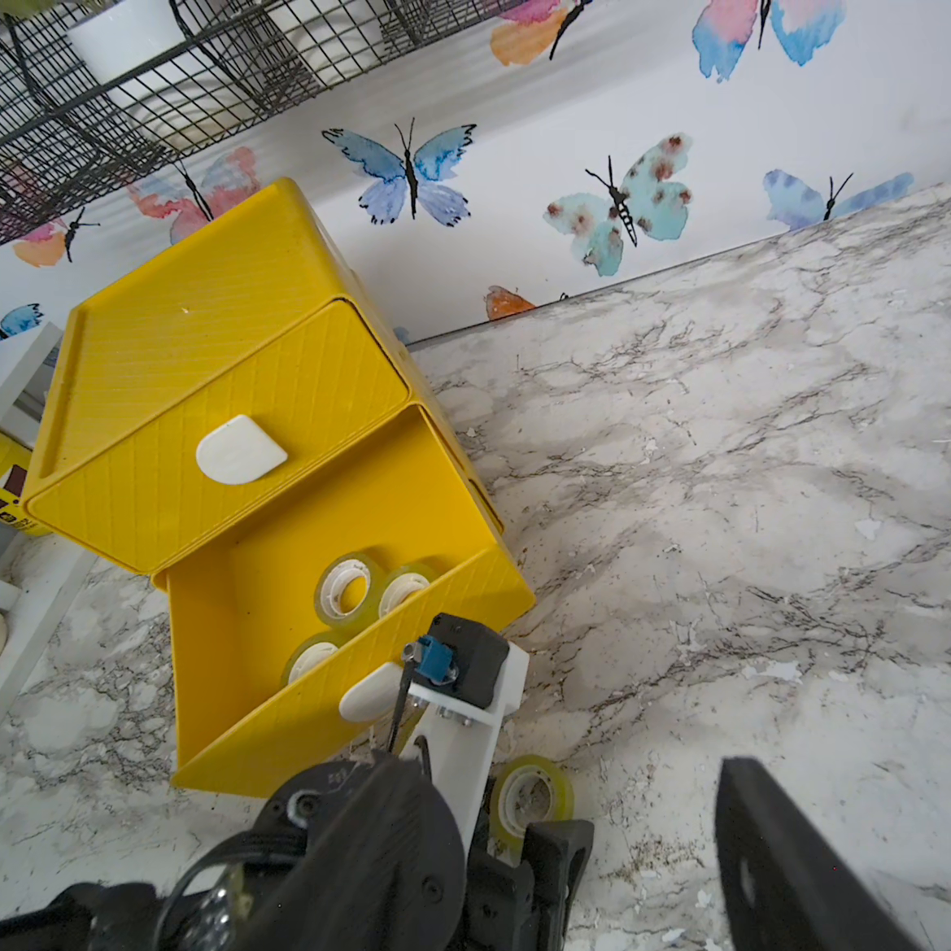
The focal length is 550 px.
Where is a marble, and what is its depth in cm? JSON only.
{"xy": [915, 547], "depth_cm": 34.0}
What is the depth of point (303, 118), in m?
0.500
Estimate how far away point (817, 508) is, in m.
0.375
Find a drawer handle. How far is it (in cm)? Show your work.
Position in the image: (237, 452)
Opposite edges: (205, 475), (266, 434)
Size in pixels = sqrt((266 - 205)^2 + (475 - 434)^2) = 73 px
Actual size: about 3.7 cm
Distance = focal length * actual size / size in pixels = 550 * 3.7 / 73 = 27.9 cm
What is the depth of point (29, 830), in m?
0.436
